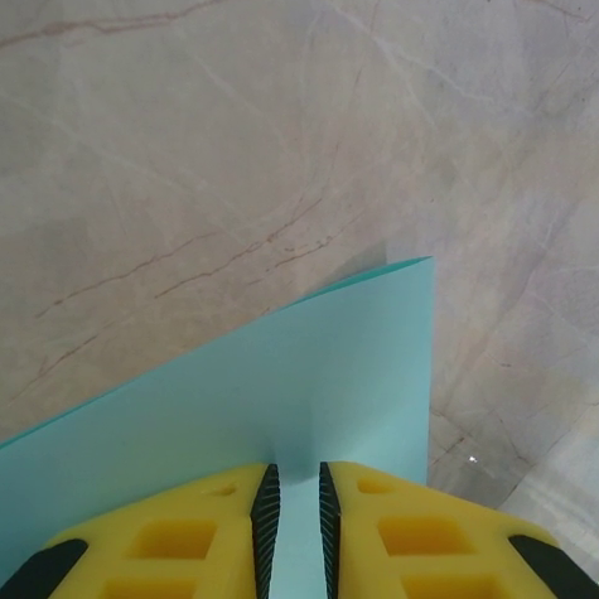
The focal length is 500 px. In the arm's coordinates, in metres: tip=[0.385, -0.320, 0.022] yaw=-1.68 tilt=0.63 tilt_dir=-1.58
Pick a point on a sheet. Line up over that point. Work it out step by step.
Sheet: at (323, 373)
Spot straight below the gripper: (289, 480)
Gap right in the picture ≈ 0.008 m
Gap up in the picture ≈ 0.021 m
Picture right, in the arm's axes = (cos(yaw), sin(yaw)) = (cos(-1.68), sin(-1.68)) = (-0.109, -0.994)
Picture up, in the arm's axes = (-sin(yaw), cos(yaw)) = (0.994, -0.109)
Move = gap right · picture right + gap up · picture up = 0.008 · (-0.109, -0.994) + 0.021 · (0.994, -0.109) = (0.020, -0.010) m
New position = tip + move = (0.385, -0.320) + (0.020, -0.010) = (0.405, -0.330) m
Length of the move = √(0.020² + (-0.010)²) = 0.022 m
Already lined up (within 0.02 m)? 0.022 ≥ 0.02, so no
